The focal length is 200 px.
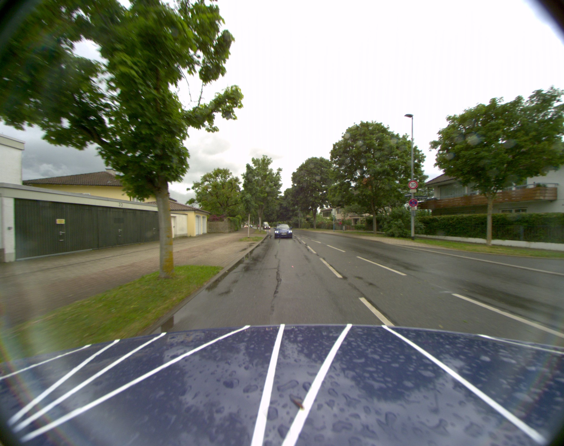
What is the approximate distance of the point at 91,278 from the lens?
5.80 meters

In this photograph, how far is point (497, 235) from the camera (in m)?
13.9

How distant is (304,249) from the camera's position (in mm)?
12277

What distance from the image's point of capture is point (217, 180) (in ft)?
115

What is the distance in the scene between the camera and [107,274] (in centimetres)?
622

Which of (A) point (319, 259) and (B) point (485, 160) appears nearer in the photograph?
(A) point (319, 259)

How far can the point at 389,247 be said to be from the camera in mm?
11845

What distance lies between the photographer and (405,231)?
1666 centimetres

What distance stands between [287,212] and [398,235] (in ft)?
133

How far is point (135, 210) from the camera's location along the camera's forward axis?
13065mm

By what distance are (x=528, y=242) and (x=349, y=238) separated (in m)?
10.9

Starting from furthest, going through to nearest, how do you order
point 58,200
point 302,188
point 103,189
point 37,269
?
point 302,188
point 103,189
point 58,200
point 37,269

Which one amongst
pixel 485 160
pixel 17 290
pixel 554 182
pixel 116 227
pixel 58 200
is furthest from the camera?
pixel 554 182

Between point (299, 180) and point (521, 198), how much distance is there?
27963 mm

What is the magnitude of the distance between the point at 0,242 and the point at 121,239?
5159 millimetres

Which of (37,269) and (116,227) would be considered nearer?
(37,269)

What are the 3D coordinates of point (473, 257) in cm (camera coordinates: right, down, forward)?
(825, 138, 859)

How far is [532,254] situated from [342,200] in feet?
43.4

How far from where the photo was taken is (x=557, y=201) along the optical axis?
46.7ft

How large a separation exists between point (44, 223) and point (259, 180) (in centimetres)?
2490

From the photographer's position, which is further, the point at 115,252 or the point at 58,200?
the point at 115,252

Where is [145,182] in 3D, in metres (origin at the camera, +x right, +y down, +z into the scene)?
(-3.36, -1.05, 4.82)

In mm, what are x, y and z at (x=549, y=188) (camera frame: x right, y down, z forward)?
(19643, -2733, 14582)
